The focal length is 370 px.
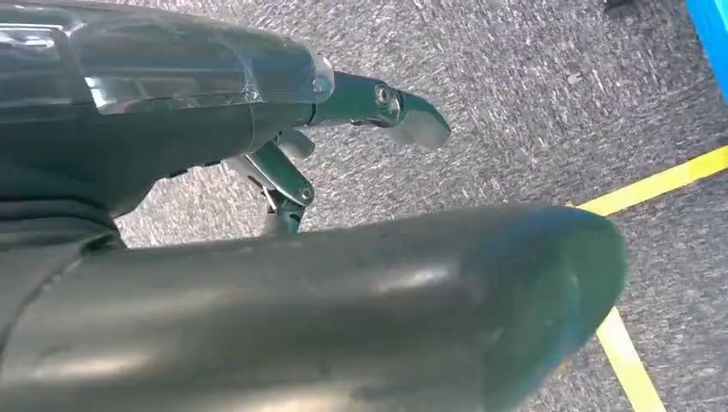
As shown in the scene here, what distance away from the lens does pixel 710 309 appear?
48.5cm

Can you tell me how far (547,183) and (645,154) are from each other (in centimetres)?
12.2

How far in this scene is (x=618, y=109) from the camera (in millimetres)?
475

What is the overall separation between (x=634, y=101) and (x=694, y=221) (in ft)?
0.572

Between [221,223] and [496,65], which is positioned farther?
[221,223]

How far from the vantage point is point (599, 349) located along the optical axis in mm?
542

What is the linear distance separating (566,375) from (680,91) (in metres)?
0.429

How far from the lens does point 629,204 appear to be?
492mm

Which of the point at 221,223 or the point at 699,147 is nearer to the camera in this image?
the point at 699,147

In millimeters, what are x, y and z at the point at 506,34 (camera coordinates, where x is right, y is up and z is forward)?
(188, 239, 504)

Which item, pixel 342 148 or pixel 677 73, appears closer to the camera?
pixel 677 73

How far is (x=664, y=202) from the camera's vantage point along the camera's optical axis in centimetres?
47.8

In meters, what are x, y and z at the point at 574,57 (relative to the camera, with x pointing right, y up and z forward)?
(0.271, 0.198, 0.481)

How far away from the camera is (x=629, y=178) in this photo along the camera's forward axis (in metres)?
0.486

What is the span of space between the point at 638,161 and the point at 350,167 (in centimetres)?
41.0

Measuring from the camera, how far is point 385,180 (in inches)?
23.71

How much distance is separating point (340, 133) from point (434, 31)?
0.696 ft

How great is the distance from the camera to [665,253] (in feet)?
1.604

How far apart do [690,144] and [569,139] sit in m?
0.138

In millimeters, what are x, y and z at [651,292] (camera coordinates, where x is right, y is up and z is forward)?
(390, -117, 503)

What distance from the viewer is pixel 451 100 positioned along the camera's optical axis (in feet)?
1.788
